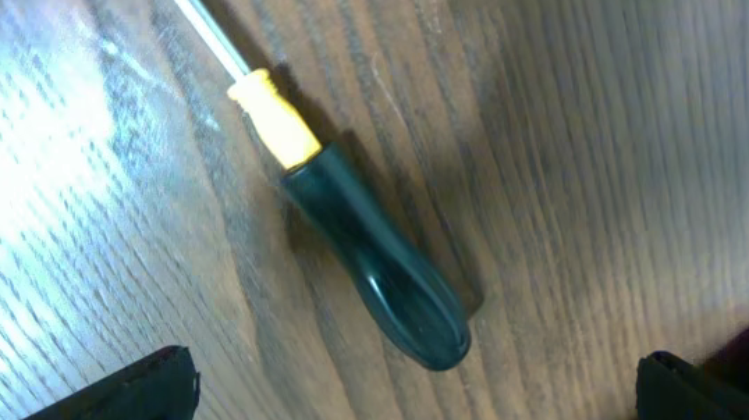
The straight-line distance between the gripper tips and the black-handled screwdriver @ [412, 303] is 3.1 cm.
